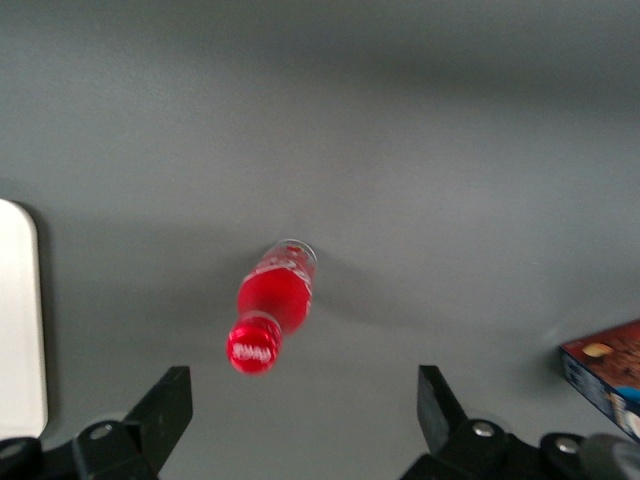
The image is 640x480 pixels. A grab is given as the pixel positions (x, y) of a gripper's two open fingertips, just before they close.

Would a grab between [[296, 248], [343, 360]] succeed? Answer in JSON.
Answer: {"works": false, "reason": "misses"}

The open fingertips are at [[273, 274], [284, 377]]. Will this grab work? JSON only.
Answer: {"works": true}

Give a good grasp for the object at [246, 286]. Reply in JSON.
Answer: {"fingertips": [[223, 302], [304, 328]]}

